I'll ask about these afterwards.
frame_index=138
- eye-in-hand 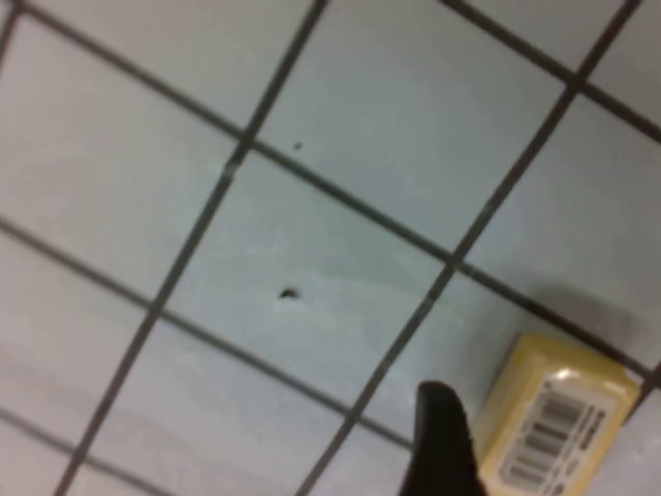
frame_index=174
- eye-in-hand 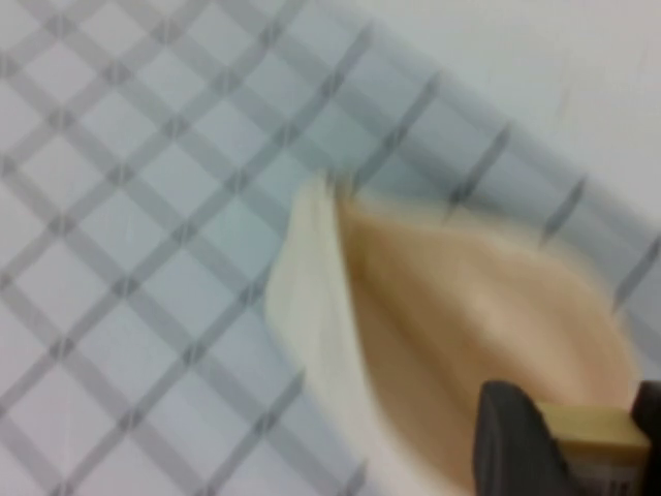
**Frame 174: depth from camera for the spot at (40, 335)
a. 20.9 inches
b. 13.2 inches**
b

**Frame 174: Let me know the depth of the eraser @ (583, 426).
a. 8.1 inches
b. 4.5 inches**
b

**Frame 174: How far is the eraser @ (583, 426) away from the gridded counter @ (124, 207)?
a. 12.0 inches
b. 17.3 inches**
a

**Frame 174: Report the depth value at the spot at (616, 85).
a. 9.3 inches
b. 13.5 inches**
b

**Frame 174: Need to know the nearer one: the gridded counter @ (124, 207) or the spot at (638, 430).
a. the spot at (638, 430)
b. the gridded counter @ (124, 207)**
a

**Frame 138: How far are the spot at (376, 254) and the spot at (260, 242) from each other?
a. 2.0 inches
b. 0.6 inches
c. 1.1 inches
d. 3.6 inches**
c

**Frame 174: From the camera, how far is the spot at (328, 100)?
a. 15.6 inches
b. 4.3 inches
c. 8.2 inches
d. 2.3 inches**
a

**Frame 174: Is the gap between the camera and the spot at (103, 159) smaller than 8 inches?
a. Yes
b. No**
b

